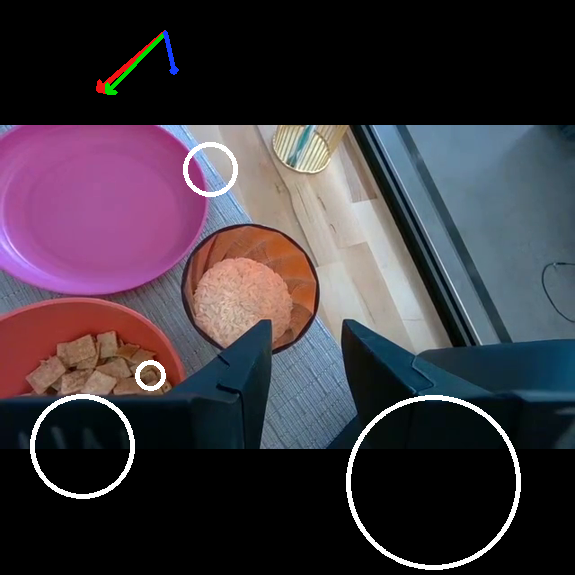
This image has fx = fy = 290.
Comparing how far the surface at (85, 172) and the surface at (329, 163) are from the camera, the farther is the surface at (329, 163).
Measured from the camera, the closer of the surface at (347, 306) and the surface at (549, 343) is the surface at (549, 343).
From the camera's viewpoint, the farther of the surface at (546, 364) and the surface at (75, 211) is the surface at (75, 211).
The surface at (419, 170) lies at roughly 167 cm from the camera.
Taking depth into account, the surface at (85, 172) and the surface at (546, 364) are 42 cm apart.
